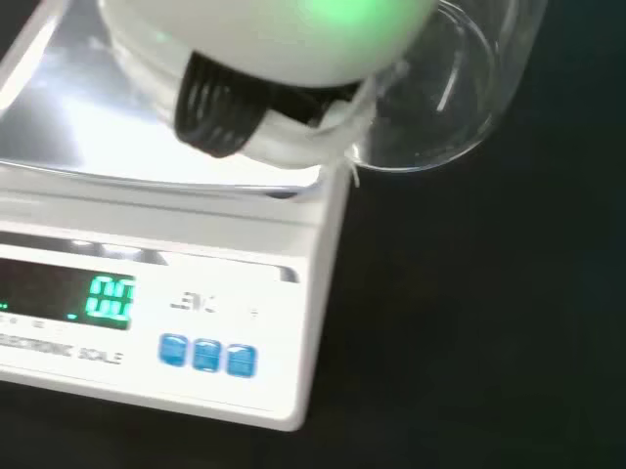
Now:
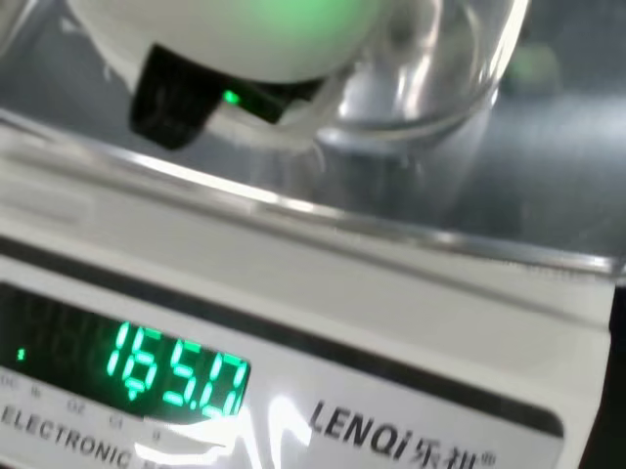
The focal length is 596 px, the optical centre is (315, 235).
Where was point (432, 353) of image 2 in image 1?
[230, 252]
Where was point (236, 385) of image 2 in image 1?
[128, 292]
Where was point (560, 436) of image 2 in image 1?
[297, 282]
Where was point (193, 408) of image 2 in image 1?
[105, 311]
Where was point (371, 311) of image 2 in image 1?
[197, 238]
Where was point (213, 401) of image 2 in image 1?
[116, 304]
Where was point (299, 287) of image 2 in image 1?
[158, 233]
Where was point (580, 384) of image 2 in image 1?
[304, 254]
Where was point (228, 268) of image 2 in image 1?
[118, 229]
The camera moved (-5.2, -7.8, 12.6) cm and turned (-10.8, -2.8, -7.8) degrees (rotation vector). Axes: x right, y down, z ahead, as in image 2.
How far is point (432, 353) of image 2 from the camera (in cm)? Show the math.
Match in image 1: (230, 252)
Lens distortion: small
Without the rotation = (230, 252) rotated by (10.8, 2.8, 7.8) degrees = (265, 129)
Shift in y = 129 - 353 = -224 px
Pixels from centre = 129 - 235 = -106 px
Depth = (focal length * move down - pixels from centre * move ahead) / shift = (596 * (-7.8) - (-106) * 12.6) / (-224) = (-4648.8 - (-1335.6)) / (-224) = -3313.2 / (-224) = 14.8 cm
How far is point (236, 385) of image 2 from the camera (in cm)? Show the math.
Match in image 1: (128, 292)
Lens distortion: small
Without the rotation = (128, 292) rotated by (10.8, 2.8, 7.8) degrees = (161, 156)
Shift in y = 156 - 385 = -229 px
Pixels from centre = 156 - 235 = -79 px
Depth = (focal length * move down - pixels from centre * move ahead) / shift = (596 * (-7.8) - (-79) * 12.6) / (-229) = (-4648.8 - (-995.4)) / (-229) = -3653.4 / (-229) = 16.0 cm
